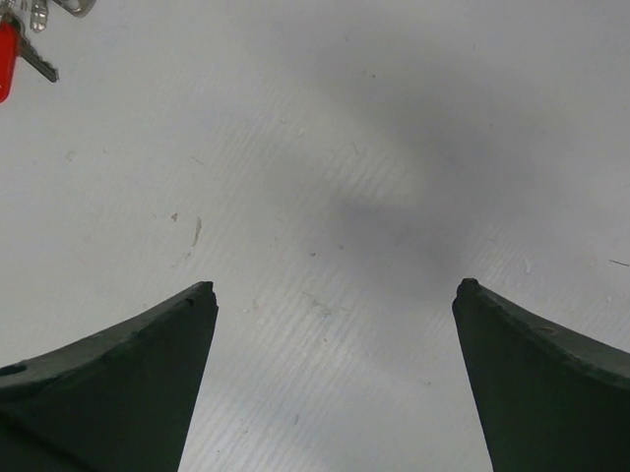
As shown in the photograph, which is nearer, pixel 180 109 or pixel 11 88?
pixel 180 109

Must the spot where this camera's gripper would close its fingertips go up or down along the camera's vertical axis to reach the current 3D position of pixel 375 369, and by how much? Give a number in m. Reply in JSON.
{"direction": "down", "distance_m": 0.059}

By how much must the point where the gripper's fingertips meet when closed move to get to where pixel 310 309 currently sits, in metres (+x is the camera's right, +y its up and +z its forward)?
(-0.009, -0.024, 0.100)

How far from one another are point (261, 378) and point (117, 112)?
0.597 feet

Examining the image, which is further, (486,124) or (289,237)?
(289,237)

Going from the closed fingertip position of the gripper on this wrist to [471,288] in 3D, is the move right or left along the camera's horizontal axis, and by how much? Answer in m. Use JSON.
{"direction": "right", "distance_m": 0.043}

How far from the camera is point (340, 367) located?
0.25 m

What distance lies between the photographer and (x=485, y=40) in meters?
0.21

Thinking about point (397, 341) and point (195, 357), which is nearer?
point (195, 357)

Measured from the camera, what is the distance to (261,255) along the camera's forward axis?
25.1 centimetres

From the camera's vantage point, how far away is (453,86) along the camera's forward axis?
218 mm

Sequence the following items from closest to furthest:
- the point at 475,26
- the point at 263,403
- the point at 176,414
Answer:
1. the point at 176,414
2. the point at 475,26
3. the point at 263,403

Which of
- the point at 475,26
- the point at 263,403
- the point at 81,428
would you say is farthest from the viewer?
the point at 263,403

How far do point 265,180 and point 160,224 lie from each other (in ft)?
0.23

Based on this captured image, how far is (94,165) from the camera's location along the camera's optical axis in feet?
0.88

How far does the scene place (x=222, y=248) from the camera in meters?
0.26

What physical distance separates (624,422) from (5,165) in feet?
1.11

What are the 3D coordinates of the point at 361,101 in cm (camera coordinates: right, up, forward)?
(2.5, 7.2, 22.8)

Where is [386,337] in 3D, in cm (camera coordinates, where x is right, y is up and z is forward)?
(4.1, -5.8, 24.1)

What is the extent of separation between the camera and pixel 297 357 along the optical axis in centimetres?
25.4

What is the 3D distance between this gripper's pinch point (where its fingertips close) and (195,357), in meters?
0.05

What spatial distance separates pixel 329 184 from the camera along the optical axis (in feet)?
0.78

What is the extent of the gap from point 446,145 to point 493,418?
14.9 cm

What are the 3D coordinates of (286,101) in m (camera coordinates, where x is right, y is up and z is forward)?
(-0.015, 0.074, 0.237)

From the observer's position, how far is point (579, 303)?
217mm

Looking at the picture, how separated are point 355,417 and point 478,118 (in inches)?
7.23

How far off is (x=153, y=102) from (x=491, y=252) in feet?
0.69
